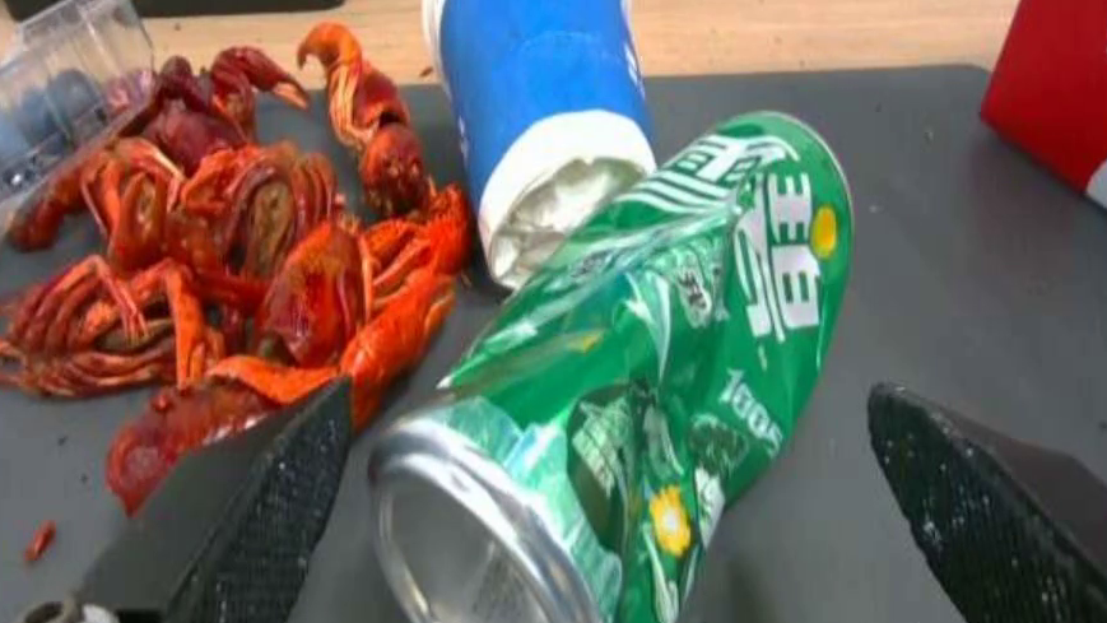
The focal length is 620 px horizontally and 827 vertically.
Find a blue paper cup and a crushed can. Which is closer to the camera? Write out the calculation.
Blue paper cup: pixel (540, 87), depth ≈ 20.6 cm
Crushed can: pixel (637, 418), depth ≈ 11.1 cm
Compare the depths: 11.1 < 20.6
Closer to the camera: crushed can
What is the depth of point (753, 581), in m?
0.148
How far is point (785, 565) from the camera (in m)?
0.151
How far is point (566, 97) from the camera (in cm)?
20.3
